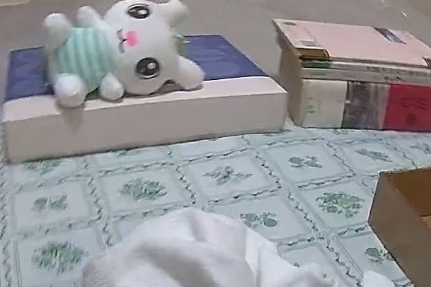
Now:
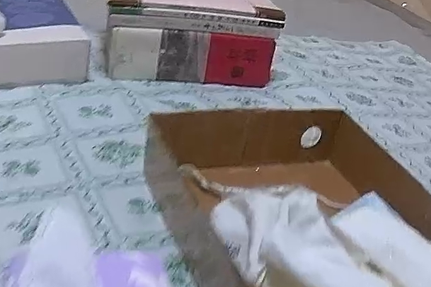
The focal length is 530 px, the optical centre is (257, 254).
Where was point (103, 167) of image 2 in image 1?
[333, 218]
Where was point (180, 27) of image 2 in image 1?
[362, 79]
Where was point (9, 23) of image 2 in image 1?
[205, 75]
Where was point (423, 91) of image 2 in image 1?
out of view
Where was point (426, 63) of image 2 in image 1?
out of view
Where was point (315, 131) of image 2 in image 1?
out of view
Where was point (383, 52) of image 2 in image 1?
out of view
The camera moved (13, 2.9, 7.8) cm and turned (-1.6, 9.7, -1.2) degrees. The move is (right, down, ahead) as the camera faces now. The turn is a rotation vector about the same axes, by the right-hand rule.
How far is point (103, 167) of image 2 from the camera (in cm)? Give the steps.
In image 1: (333, 218)
Lens distortion: too large to triangulate
Estimated depth ≈ 47.9 cm
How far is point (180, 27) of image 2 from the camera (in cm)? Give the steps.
In image 1: (362, 79)
Lens distortion: too large to triangulate
Estimated depth ≈ 62.8 cm
